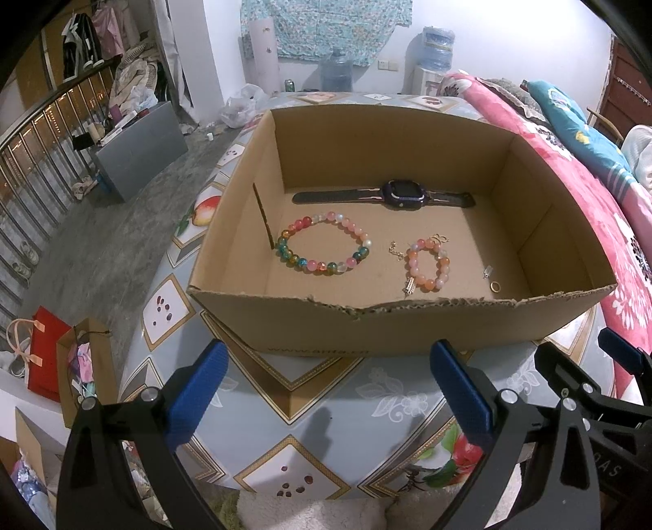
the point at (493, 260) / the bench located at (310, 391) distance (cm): 23.5
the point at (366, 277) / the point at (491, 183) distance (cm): 23.2
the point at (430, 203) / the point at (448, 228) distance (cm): 4.3
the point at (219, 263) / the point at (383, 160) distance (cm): 22.4
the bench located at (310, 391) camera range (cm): 18.2
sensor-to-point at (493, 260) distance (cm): 23.7
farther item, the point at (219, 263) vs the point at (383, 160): point at (383, 160)
